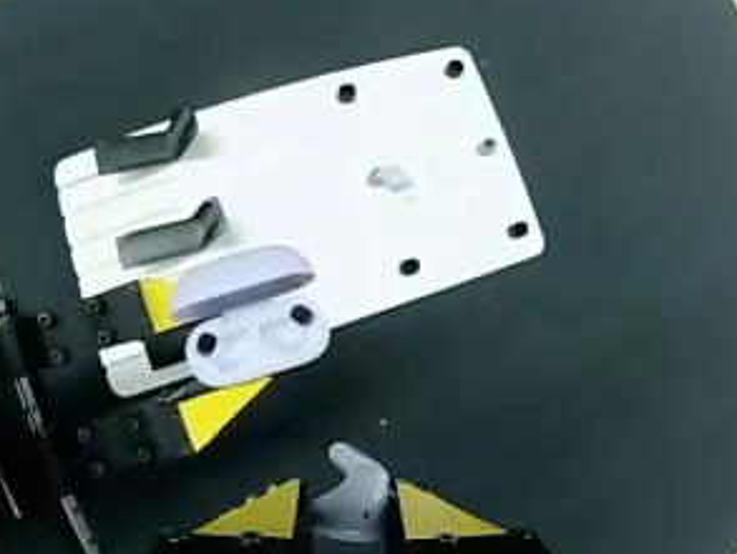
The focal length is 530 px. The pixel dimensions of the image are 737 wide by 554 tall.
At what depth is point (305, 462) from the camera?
0.320 meters

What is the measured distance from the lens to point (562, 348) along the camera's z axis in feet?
1.171

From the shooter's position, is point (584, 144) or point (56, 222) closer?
point (56, 222)

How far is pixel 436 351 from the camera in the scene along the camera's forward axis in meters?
0.341

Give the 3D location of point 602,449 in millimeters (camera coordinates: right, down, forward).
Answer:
(177, 129, 358)

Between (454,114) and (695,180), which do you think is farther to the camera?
(695,180)

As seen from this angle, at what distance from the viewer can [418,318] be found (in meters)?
0.340

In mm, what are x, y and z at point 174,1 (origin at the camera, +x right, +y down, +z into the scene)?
(-141, -204, 335)

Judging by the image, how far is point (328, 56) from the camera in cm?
34.8

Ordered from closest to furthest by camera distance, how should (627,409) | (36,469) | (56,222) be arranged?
(36,469) → (56,222) → (627,409)

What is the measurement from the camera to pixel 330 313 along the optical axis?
324 millimetres

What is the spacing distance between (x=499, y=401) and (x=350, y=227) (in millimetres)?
153

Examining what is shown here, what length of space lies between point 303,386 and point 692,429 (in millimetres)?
325

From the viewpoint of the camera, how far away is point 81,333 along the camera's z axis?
16.7cm

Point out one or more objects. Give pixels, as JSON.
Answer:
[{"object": "small pale earbud", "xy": [353, 487]}]

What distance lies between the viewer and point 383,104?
1.124ft

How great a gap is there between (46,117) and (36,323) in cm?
22.4

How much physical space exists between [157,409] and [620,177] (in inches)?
14.30
